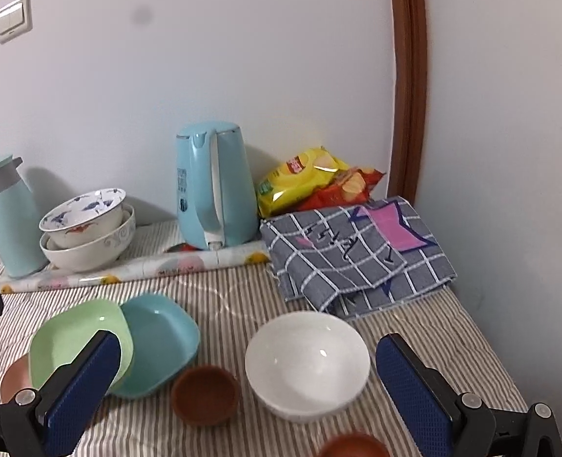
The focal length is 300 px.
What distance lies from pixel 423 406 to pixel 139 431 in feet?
1.00

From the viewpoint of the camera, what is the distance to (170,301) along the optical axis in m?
0.38

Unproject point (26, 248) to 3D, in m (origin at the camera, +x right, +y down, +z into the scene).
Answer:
(-0.499, 0.031, 0.436)

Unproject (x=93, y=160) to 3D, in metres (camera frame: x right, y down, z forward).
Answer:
(-0.383, -0.147, 0.523)

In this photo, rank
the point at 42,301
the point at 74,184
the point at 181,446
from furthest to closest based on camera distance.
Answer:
the point at 74,184, the point at 42,301, the point at 181,446

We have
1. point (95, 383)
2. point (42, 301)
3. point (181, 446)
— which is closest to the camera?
point (95, 383)

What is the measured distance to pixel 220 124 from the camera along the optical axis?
477 millimetres

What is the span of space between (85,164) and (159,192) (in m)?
0.18

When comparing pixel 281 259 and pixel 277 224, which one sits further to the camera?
pixel 277 224

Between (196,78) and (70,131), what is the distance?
27.9 cm

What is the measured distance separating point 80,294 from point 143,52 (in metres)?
0.46

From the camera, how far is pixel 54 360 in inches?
10.71

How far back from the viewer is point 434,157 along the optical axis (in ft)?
1.93

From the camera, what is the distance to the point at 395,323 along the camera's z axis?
1.240 ft

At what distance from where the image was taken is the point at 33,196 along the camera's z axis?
0.51 m

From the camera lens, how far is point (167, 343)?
1.117 feet

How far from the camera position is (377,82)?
592 millimetres

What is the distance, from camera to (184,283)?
0.45 meters

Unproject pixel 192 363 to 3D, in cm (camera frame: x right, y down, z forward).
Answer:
(-10.4, 16.3, 32.4)

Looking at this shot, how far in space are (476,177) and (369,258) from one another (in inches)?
10.84

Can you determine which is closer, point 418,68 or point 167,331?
point 167,331

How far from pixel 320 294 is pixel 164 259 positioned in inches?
10.27
